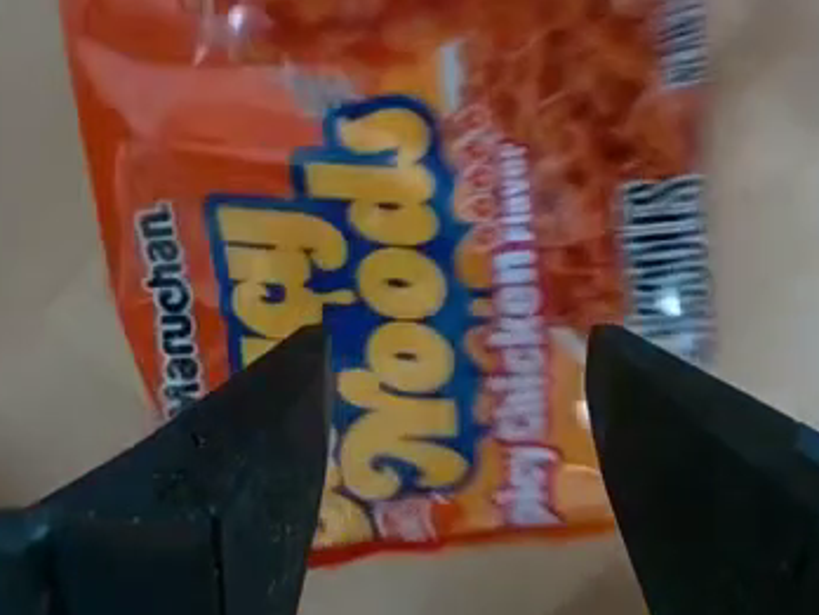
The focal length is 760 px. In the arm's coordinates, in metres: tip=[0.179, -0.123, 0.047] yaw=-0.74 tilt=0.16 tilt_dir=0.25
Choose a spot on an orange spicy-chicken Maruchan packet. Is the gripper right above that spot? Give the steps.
Orange spicy-chicken Maruchan packet: pixel (403, 189)
Going straight down, the gripper lands at: (432, 302)
Offset right in the image: about -0.005 m
Offset up in the image: about 0.020 m
Image right, in the arm's axes = (cos(yaw), sin(yaw)) = (cos(-0.74), sin(-0.74)) = (0.738, -0.674)
Image up, in the arm's axes = (-sin(yaw), cos(yaw)) = (0.674, 0.738)
Move = offset right * image right + offset up * image up = -0.005 * (0.738, -0.674) + 0.020 * (0.674, 0.738) = (0.010, 0.018) m
New position = tip + move = (0.179, -0.123) + (0.010, 0.018) = (0.189, -0.105) m
Length of the move = sqrt(0.010^2 + 0.018^2) = 0.021 m
Lined up (within 0.02 m)? 0.021 >= 0.02, so no
